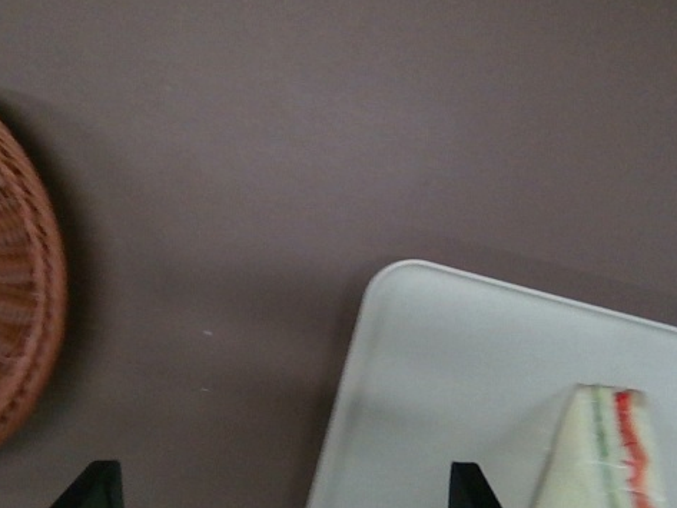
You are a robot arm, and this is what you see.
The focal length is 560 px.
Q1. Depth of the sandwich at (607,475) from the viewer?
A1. 13.1 inches

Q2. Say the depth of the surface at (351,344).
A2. 15.5 inches

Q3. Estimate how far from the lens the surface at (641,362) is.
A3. 15.3 inches

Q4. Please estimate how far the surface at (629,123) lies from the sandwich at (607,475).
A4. 9.0 inches

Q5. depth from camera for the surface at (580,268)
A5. 15.2 inches

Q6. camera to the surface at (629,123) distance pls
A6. 14.8 inches

